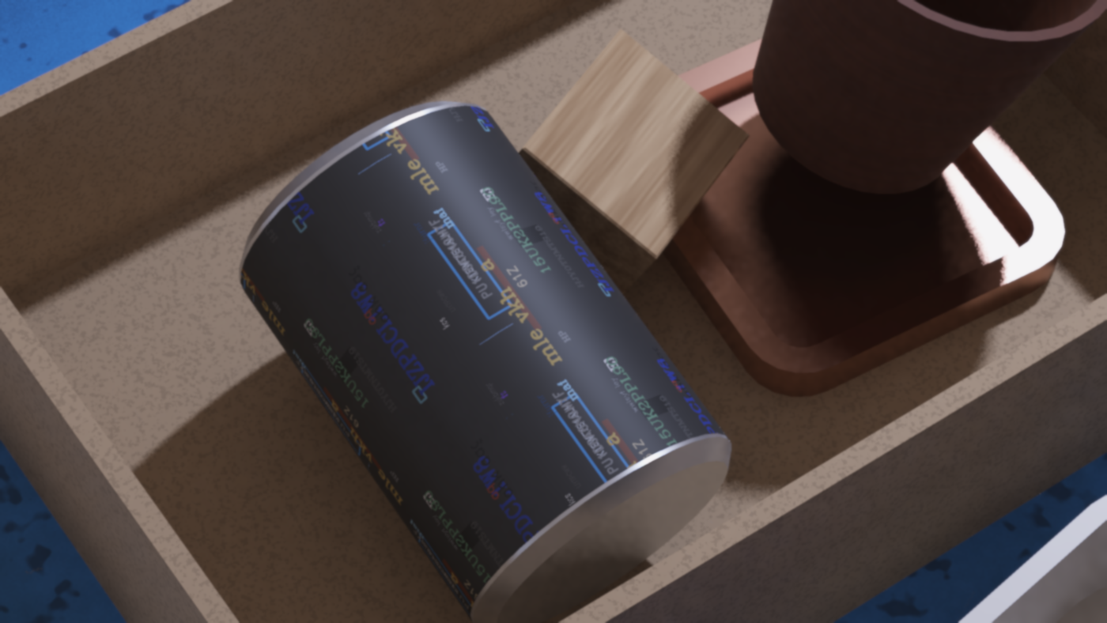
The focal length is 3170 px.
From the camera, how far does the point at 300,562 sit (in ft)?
2.56

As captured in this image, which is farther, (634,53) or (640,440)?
(634,53)

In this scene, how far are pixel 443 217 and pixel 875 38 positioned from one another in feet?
0.38

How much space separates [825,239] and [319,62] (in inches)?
5.55

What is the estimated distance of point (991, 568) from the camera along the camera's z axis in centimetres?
78.8

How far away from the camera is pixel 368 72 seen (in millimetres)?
846

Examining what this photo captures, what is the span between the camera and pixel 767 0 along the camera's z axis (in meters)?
0.88

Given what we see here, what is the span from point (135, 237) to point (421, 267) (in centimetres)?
13.2

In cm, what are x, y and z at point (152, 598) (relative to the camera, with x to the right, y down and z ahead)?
(-9.3, 6.6, 73.2)

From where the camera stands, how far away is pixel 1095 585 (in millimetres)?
778

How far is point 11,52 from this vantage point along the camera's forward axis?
2.859 feet

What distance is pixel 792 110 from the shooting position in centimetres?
80.5

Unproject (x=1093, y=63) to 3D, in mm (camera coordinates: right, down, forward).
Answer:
(144, -66, 847)

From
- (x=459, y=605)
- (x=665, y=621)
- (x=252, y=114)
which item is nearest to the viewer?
(x=665, y=621)

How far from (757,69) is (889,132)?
0.05 m

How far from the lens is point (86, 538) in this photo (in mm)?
766

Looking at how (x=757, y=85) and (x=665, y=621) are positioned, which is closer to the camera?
(x=665, y=621)
